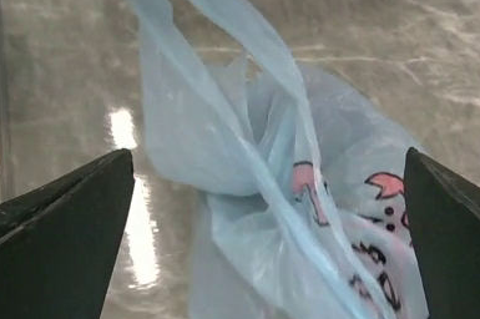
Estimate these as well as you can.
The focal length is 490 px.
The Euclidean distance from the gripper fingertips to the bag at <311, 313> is 125 millimeters.
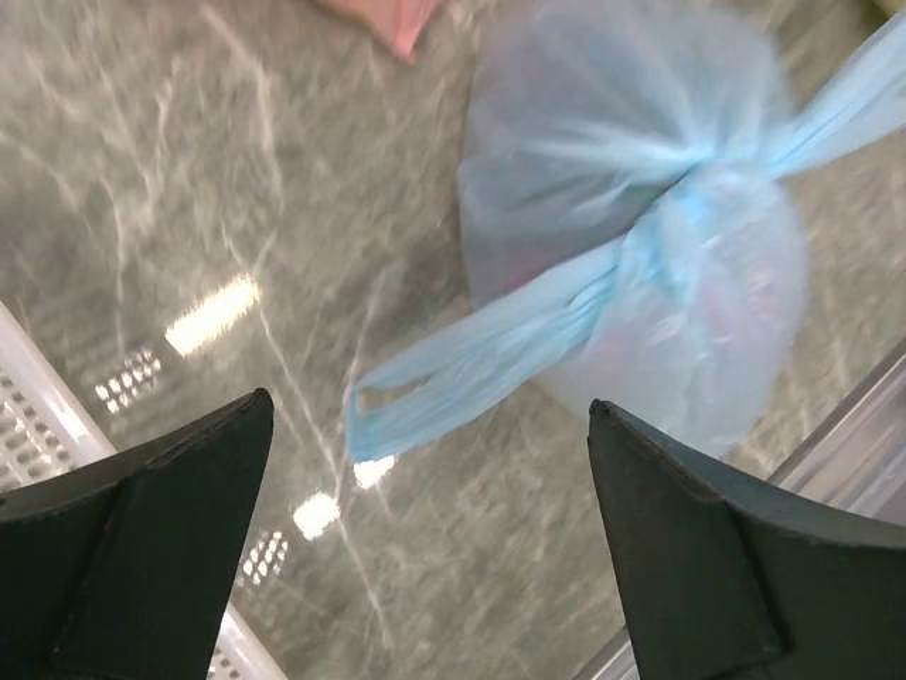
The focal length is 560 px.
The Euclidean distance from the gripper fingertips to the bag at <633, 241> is 149 millimeters.
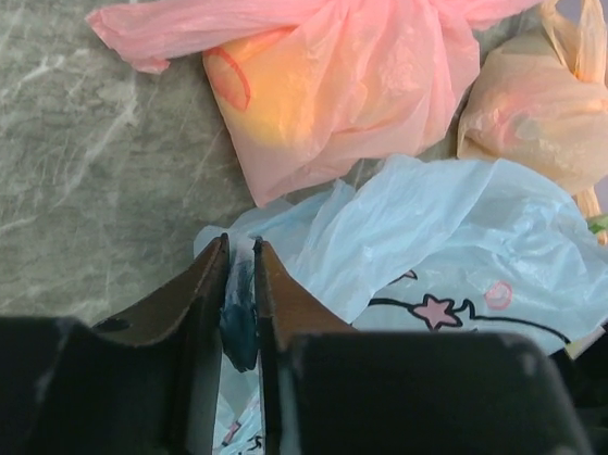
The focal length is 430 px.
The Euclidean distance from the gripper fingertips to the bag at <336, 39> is 148 millimeters.
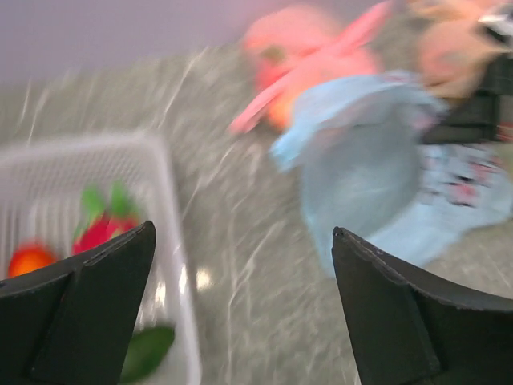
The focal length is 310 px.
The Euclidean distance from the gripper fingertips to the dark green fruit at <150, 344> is 321 millimeters.
